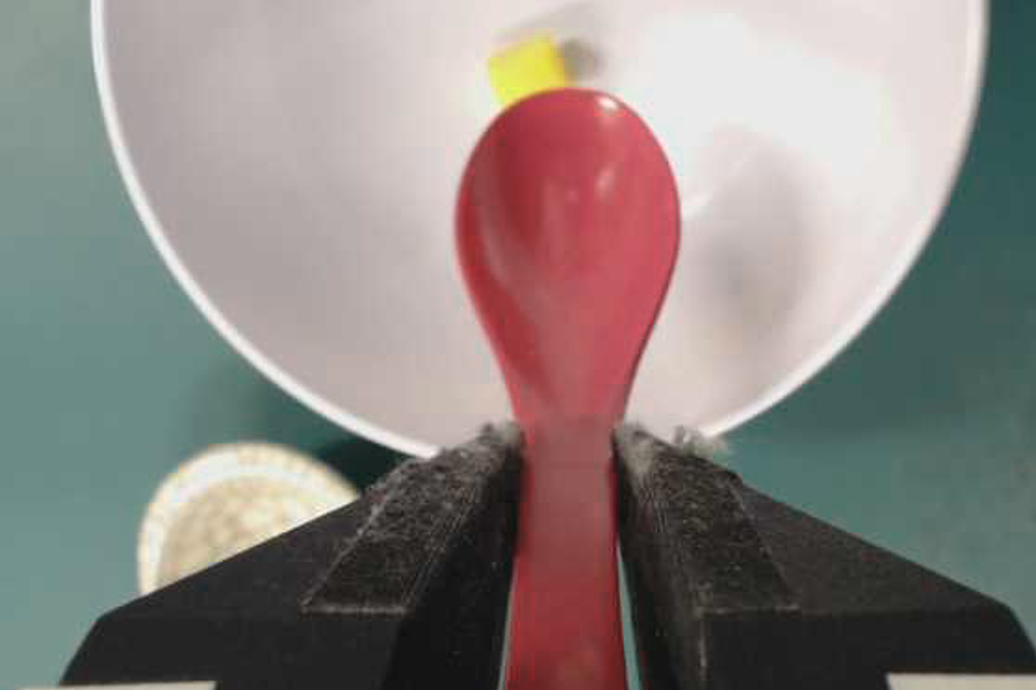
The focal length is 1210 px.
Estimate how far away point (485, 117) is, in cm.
24.9
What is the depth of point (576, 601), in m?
0.149
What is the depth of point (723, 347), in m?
0.217
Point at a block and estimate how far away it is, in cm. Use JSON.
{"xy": [526, 63], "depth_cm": 23.1}
